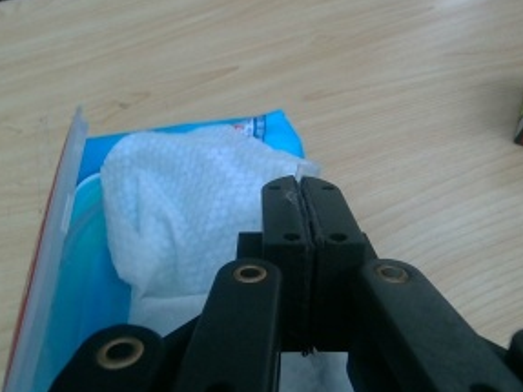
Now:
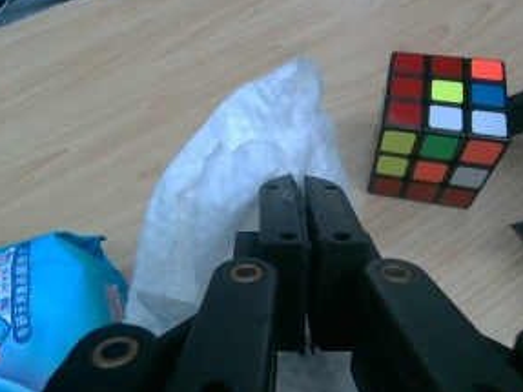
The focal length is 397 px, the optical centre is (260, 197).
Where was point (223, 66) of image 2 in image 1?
[379, 18]
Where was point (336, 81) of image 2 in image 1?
[488, 45]
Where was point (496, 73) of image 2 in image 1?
out of view
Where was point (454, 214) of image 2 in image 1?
out of view
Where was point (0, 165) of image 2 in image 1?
[179, 71]
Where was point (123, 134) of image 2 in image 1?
[287, 62]
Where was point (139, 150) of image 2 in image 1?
[302, 77]
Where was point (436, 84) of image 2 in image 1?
out of view
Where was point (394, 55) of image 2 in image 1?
out of view
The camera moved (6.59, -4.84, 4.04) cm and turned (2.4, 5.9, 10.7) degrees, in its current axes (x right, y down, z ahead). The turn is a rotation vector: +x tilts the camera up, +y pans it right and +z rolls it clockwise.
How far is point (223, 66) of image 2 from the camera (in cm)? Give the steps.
Match in image 1: (379, 18)
Lens distortion: small
Corrected for the turn = (379, 18) rotated by (-2.4, -5.9, -10.7) degrees = (302, 27)
Shift in x = 302 - 223 = 79 px
Pixels from centre = 302 - 260 = 42 px
Depth = (focal length × move right - pixels from centre × move ahead) / shift = (397 × 6.59 - 42 × 4.04) / 79 = (2616.23 - 169.68) / 79 = 2446.55 / 79 = 31.0 cm
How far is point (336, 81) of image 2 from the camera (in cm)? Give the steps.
Match in image 1: (488, 45)
Lens distortion: small
Corrected for the turn = (488, 45) rotated by (-2.4, -5.9, -10.7) degrees = (406, 37)
Shift in x = 406 - 336 = 70 px
Pixels from centre = 406 - 260 = 146 px
Depth = (focal length × move right - pixels from centre × move ahead) / shift = (397 × 6.59 - 146 × 4.04) / 70 = (2616.23 - 589.84) / 70 = 2026.39 / 70 = 28.9 cm
